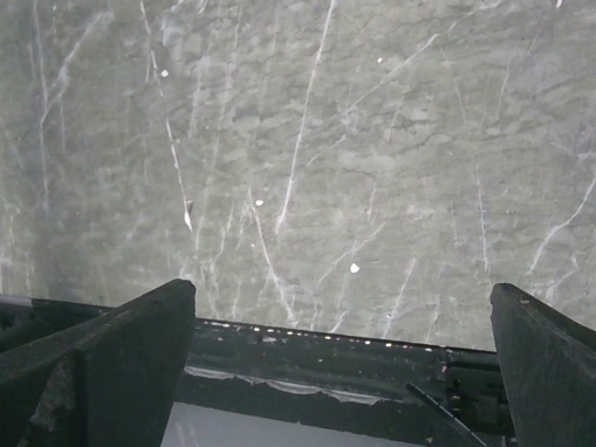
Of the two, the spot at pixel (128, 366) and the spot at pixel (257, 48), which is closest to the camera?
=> The spot at pixel (128, 366)
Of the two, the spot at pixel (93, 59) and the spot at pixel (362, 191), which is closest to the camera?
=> The spot at pixel (362, 191)
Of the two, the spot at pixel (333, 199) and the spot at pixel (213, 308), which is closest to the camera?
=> The spot at pixel (333, 199)
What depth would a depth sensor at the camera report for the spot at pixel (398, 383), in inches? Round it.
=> 19 in
